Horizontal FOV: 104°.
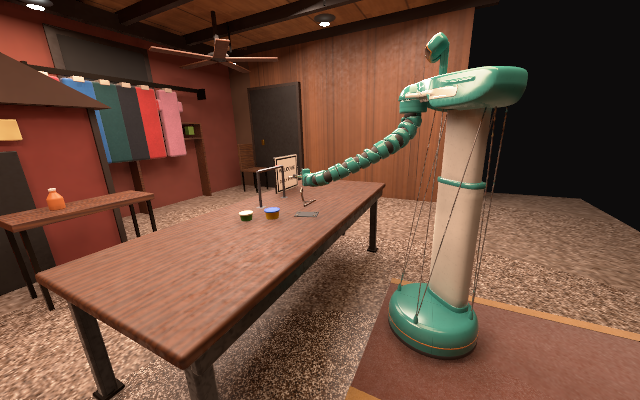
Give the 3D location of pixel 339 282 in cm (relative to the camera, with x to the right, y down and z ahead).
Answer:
(17.9, 75.6, 229.1)

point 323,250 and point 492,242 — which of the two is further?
point 492,242

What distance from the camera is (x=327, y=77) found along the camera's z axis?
4971mm

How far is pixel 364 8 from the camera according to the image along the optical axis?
4.026m

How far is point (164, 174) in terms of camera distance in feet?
15.995

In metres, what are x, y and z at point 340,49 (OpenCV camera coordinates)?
(0.388, -2.846, 4.726)

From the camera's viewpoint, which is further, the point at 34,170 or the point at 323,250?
the point at 34,170

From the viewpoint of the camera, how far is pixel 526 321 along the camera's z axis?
174.8 centimetres

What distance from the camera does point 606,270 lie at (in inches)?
92.56

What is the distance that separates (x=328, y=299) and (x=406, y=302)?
654 mm

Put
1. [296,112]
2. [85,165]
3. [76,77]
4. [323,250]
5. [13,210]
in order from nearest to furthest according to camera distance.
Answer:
[323,250]
[13,210]
[85,165]
[76,77]
[296,112]

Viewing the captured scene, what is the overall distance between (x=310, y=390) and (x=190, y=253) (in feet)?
3.177

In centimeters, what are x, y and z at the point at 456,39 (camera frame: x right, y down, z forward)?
(213.5, -251.0, 390.9)

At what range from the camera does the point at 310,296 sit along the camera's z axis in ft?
6.920

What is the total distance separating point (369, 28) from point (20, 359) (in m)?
5.664

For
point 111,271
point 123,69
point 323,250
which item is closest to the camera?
point 111,271

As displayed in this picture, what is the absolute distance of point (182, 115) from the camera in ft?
16.690

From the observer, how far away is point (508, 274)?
7.660 ft

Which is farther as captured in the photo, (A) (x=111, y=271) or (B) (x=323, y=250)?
(B) (x=323, y=250)

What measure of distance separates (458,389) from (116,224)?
3.686 metres

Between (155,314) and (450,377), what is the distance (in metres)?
1.499

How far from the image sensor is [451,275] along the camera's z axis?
155.4cm

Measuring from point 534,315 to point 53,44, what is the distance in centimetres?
608.6
